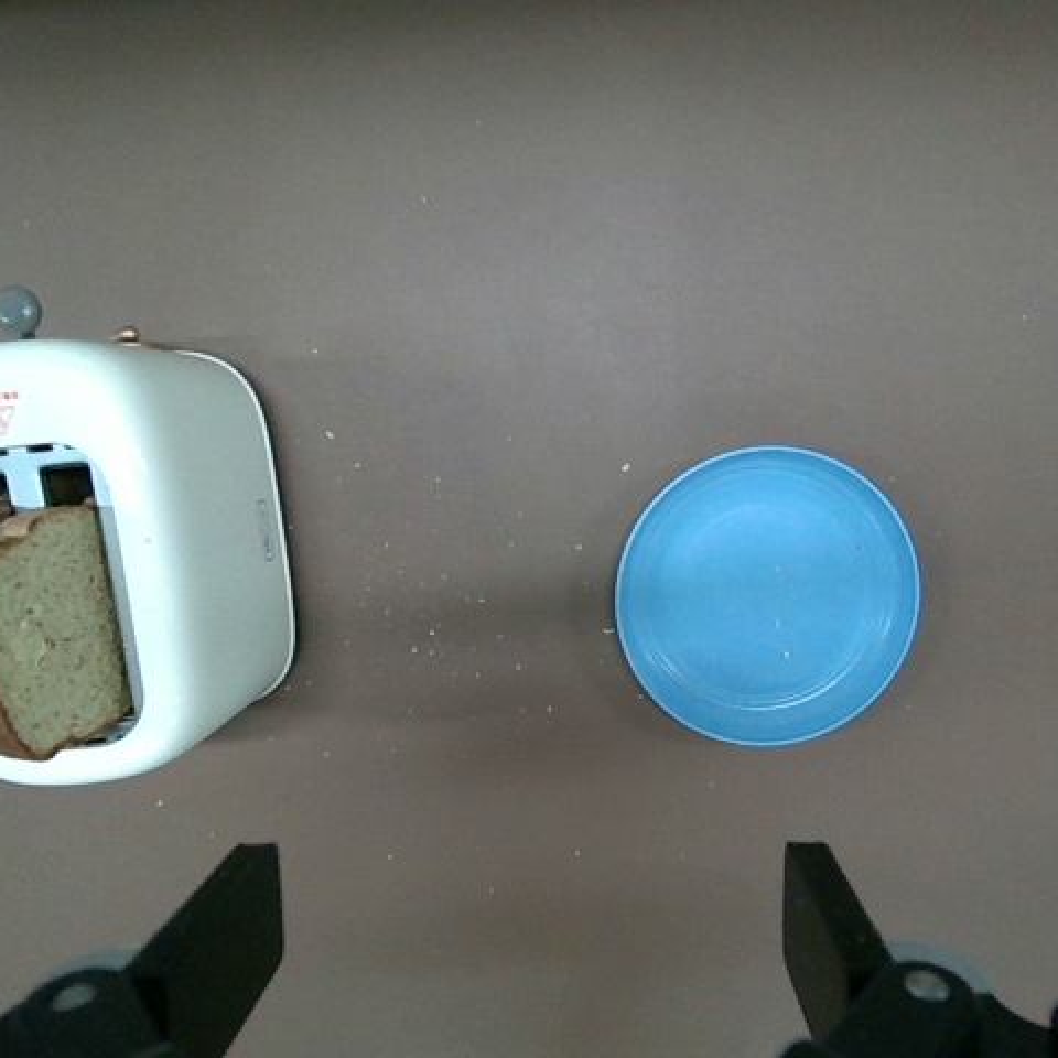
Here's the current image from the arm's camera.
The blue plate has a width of 0.198 metres.
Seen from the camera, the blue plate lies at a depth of 0.572 metres.
